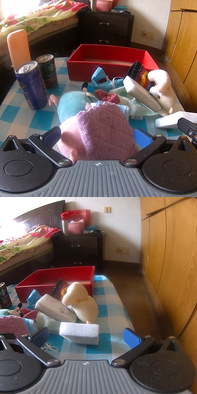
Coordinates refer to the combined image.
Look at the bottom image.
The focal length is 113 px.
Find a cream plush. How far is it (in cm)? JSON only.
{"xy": [83, 303], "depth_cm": 24.3}
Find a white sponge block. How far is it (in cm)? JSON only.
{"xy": [80, 333], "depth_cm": 15.6}
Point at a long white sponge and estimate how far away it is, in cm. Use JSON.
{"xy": [54, 307], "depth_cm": 25.0}
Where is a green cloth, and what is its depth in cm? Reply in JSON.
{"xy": [45, 320], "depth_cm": 25.5}
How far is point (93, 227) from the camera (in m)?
1.114
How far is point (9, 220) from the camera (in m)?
1.306
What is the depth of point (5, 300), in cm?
34.3
